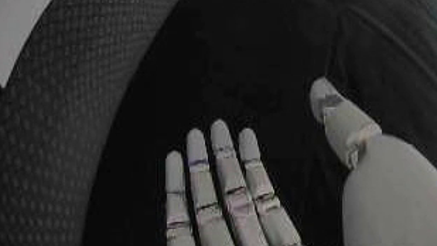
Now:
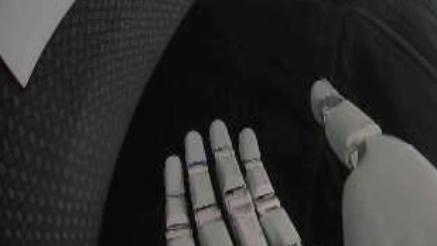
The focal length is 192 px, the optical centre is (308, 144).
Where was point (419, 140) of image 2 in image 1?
[418, 140]
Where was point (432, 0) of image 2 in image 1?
[428, 1]
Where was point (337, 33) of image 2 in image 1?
[332, 31]
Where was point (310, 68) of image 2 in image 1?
[304, 67]
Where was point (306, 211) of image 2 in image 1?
[298, 213]
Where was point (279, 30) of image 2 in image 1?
[272, 28]
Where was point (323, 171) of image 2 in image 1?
[316, 172]
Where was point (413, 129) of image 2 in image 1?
[409, 130]
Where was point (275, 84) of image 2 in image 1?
[267, 82]
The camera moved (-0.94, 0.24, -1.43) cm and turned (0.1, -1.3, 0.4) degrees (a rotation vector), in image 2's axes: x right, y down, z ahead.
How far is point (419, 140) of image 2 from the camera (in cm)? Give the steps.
In image 1: (418, 140)
Lens distortion: too large to triangulate
Depth ≈ 87.6 cm
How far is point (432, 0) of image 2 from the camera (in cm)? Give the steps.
In image 1: (428, 1)
Lens distortion: too large to triangulate
Depth ≈ 125.9 cm
